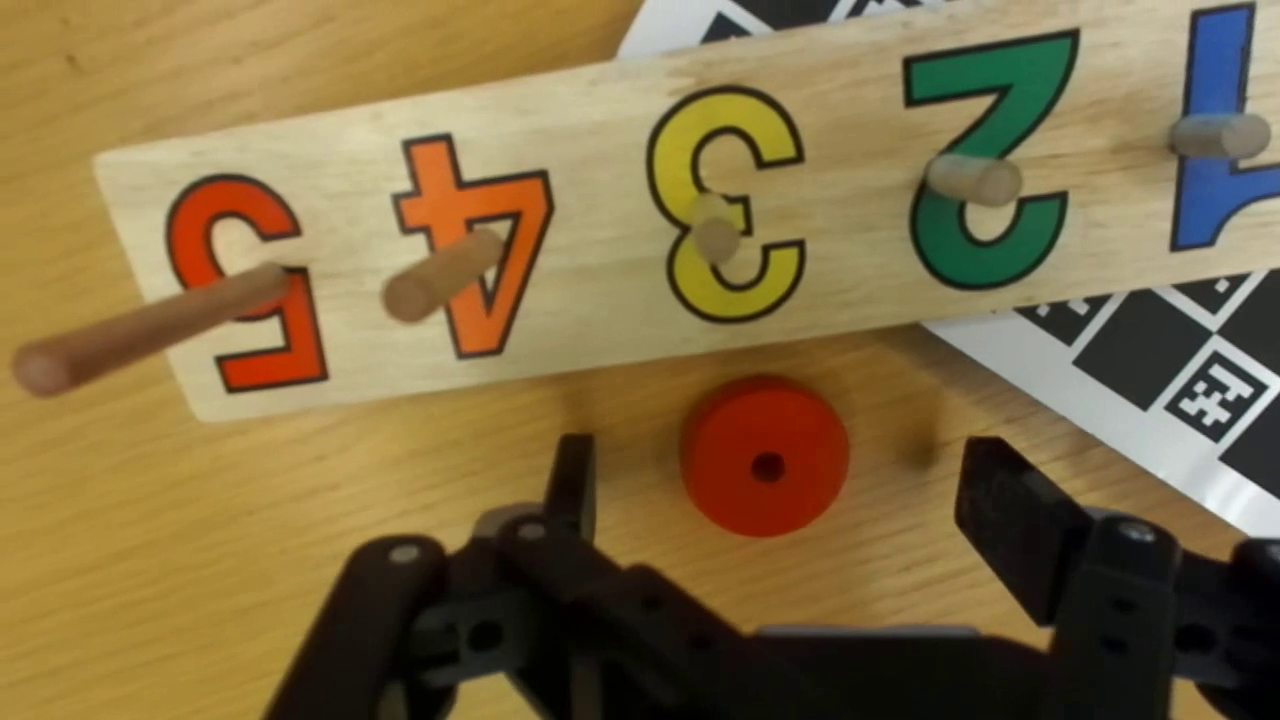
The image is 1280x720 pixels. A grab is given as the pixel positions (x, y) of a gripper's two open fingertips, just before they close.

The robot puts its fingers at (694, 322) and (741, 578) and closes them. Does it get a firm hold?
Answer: Yes

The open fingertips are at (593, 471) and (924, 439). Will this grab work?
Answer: Yes

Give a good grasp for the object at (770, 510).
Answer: [[641, 501], [882, 395]]

